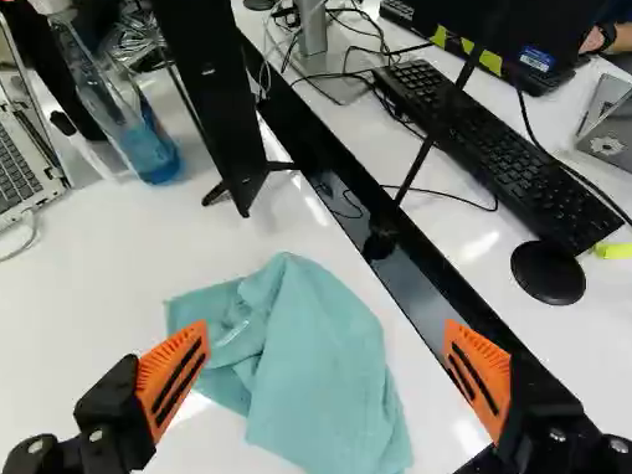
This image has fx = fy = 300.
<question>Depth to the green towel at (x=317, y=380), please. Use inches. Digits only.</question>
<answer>11.6</answer>
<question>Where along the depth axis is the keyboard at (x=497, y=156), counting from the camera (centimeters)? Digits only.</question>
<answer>43.7</answer>
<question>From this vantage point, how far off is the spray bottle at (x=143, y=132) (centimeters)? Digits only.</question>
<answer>40.0</answer>
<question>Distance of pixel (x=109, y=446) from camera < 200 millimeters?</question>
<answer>yes</answer>
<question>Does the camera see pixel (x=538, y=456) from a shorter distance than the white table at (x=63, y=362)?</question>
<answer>yes</answer>
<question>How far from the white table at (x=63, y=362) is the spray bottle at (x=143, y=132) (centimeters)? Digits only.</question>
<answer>29.5</answer>
